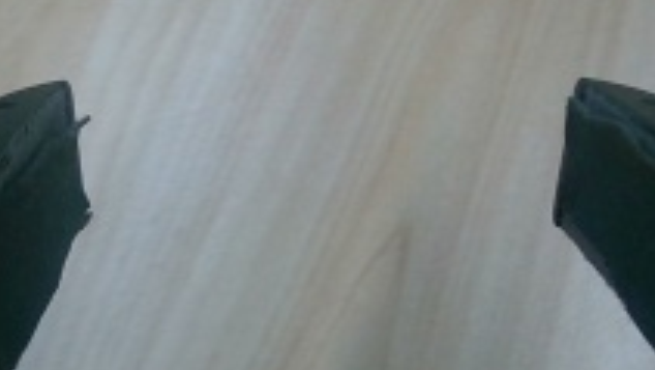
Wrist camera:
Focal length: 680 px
In this photo, does point (271, 324) lie less than 7 centimetres from the point the shot was taken from? Return a boolean.

False

I need the actual distance from point (1, 54) to point (402, 132), not the on-screen one.

13.5 centimetres

Let me know the depth of point (1, 54).

21.5 centimetres

If you stretched a string from point (411, 268) straight to point (305, 253), how long would it be?

2.8 centimetres

